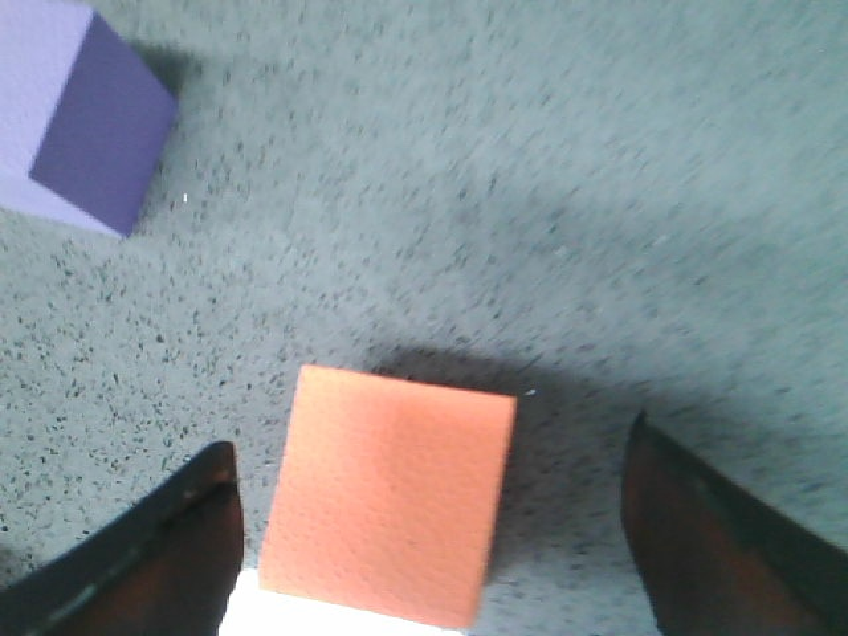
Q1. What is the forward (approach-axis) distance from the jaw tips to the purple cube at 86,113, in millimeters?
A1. It's 127 mm.

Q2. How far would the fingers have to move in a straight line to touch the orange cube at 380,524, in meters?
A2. My estimate: 0.059 m.

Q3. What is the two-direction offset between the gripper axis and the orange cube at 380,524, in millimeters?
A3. Go 13 mm left and 42 mm down.

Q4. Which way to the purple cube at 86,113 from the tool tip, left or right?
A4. For the purple cube at 86,113, it's left.

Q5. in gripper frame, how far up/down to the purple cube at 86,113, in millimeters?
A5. It's 53 mm up.

